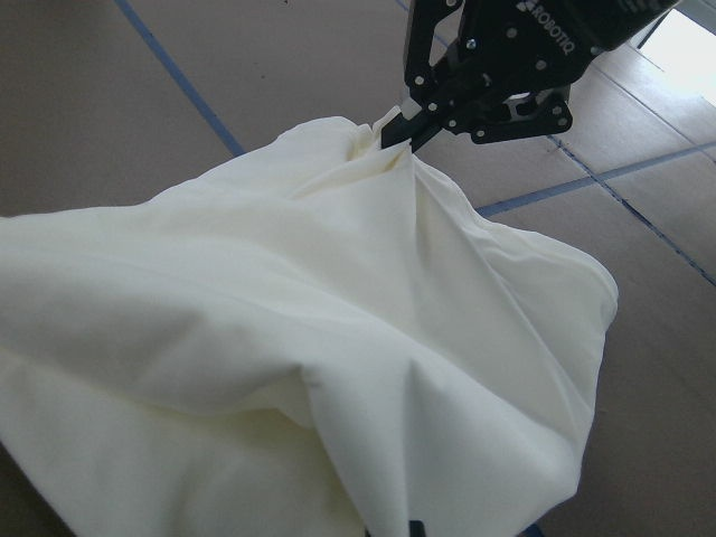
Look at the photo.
1. need distance pixel (261, 55) to pixel (339, 236)
Use centimetres. Tell me briefly.
It comes to 27 cm.
2. need distance pixel (627, 187) to pixel (477, 444)
Use centimetres. Tell me briefly.
It comes to 49 cm.
3. need distance pixel (13, 448) to pixel (609, 396)
Use centimetres. Tell me briefly.
It comes to 32 cm.
4. What's the range from the camera to pixel (13, 448), in centimetres? Tell me briefly.
I'd say 17 cm.
